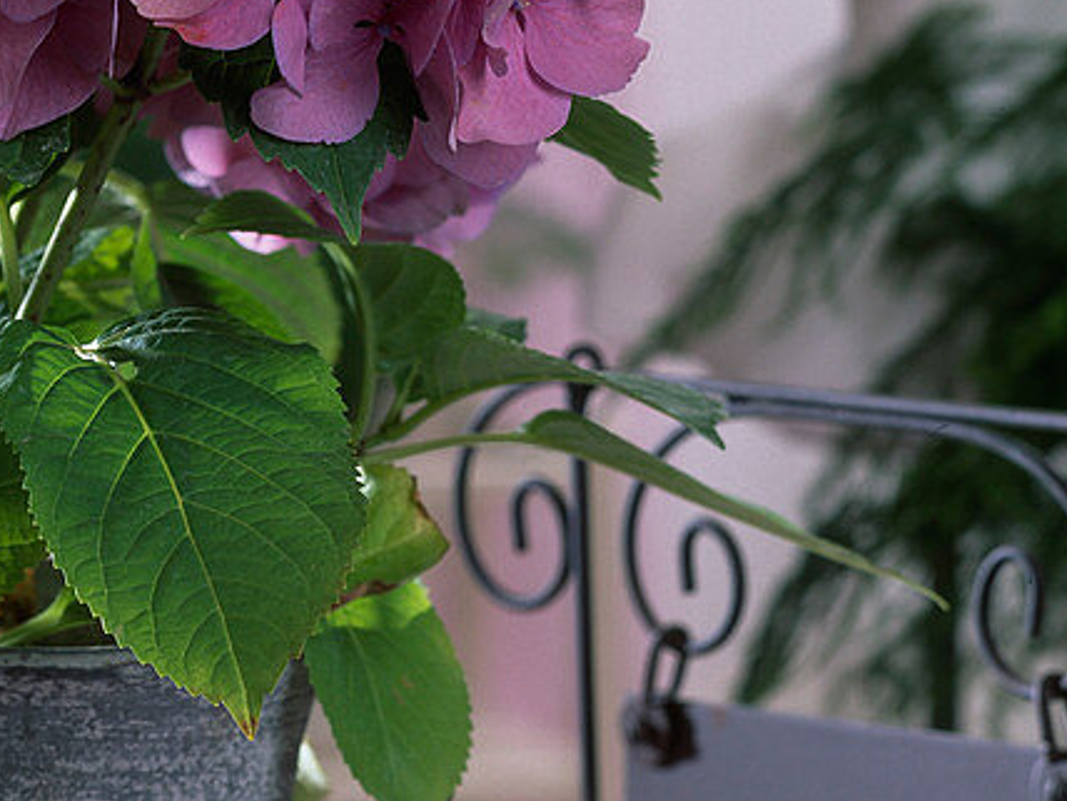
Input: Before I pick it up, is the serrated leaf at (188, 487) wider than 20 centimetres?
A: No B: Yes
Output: A
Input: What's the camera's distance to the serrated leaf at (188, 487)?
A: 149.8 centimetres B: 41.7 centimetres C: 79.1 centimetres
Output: C
